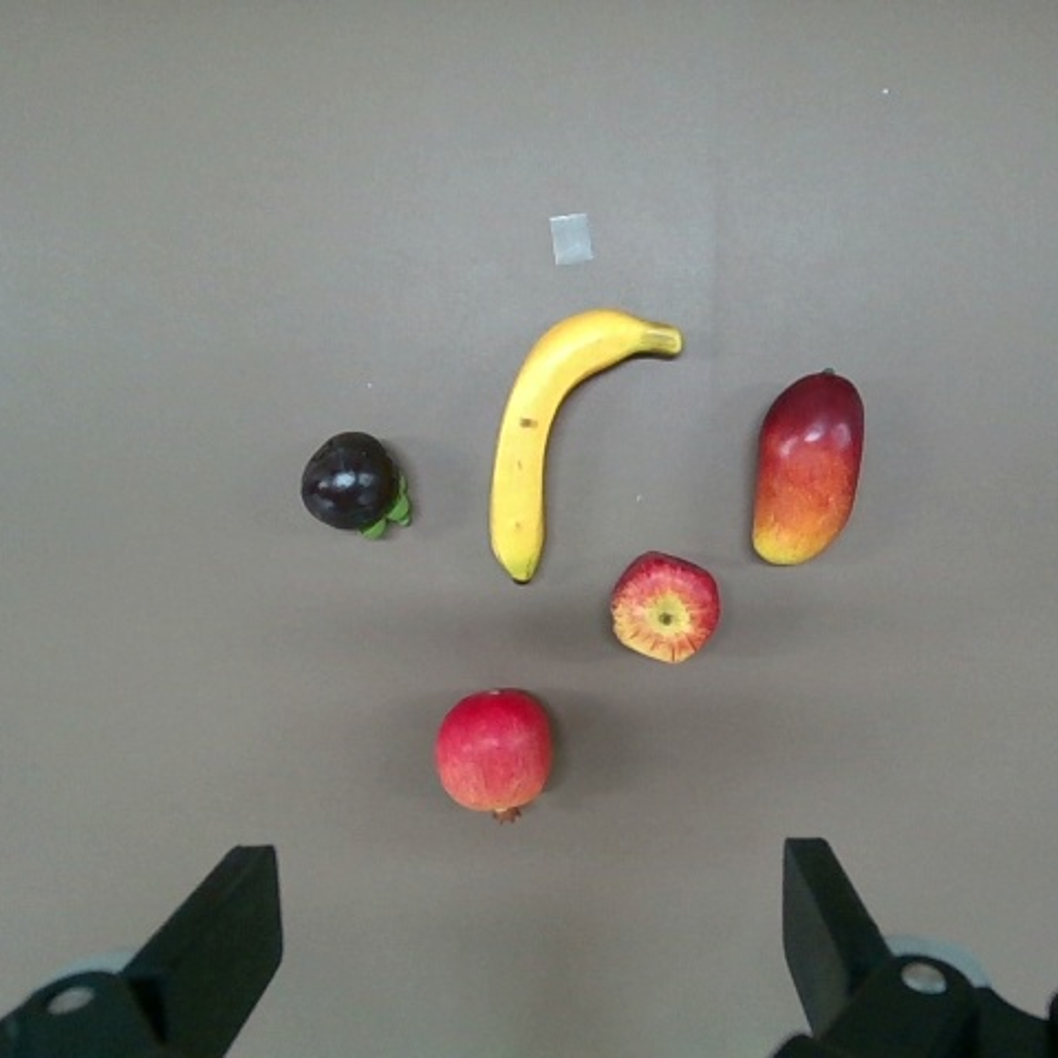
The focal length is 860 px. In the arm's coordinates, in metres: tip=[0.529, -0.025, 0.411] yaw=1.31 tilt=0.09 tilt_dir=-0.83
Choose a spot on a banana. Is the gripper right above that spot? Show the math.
Banana: pixel (587, 342)
Going straight down, the gripper lands at: (605, 531)
Gap right in the image ≈ -0.008 m
Gap up in the image ≈ 0.122 m
Image right, in the arm's axes = (cos(yaw), sin(yaw)) = (cos(1.31), sin(1.31)) = (0.258, 0.966)
Image up, in the arm's axes = (-sin(yaw), cos(yaw)) = (-0.966, 0.258)
Move = gap right × image right + gap up × image up = -0.008 × (0.258, 0.966) + 0.122 × (-0.966, 0.258) = (-0.120, 0.024) m
New position = tip + move = (0.529, -0.025) + (-0.120, 0.024) = (0.409, -0.001) m
Distance to move = √((-0.120)² + 0.024²) = 0.122 m
Lined up (within 0.02 m)? 0.122 ≥ 0.02, so no
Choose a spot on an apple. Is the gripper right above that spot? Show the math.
Apple: pixel (664, 605)
Going straight down, the gripper lands at: (605, 531)
Gap right in the image ≈ 0.037 m
Gap up in the image ≈ -0.037 m
Image right, in the arm's axes = (cos(yaw), sin(yaw)) = (cos(1.31), sin(1.31)) = (0.258, 0.966)
Image up, in the arm's axes = (-sin(yaw), cos(yaw)) = (-0.966, 0.258)
Move = gap right × image right + gap up × image up = 0.037 × (0.258, 0.966) + (-0.037) × (-0.966, 0.258) = (0.045, 0.026) m
New position = tip + move = (0.529, -0.025) + (0.045, 0.026) = (0.574, 0.001) m
Distance to move = √(0.045² + 0.026²) = 0.052 m
Lined up (within 0.02 m)? 0.052 ≥ 0.02, so no
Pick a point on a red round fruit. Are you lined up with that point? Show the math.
Red round fruit: pixel (492, 737)
Going straight down, the gripper lands at: (605, 531)
Gap right in the image ≈ -0.071 m
Gap up in the image ≈ -0.121 m
Image right, in the arm's axes = (cos(yaw), sin(yaw)) = (cos(1.31), sin(1.31)) = (0.258, 0.966)
Image up, in the arm's axes = (-sin(yaw), cos(yaw)) = (-0.966, 0.258)
Move = gap right × image right + gap up × image up = -0.071 × (0.258, 0.966) + (-0.121) × (-0.966, 0.258) = (0.099, -0.100) m
New position = tip + move = (0.529, -0.025) + (0.099, -0.100) = (0.628, -0.125) m
Distance to move = √(0.099² + (-0.100)²) = 0.141 m
Lined up (within 0.02 m)? 0.141 ≥ 0.02, so no
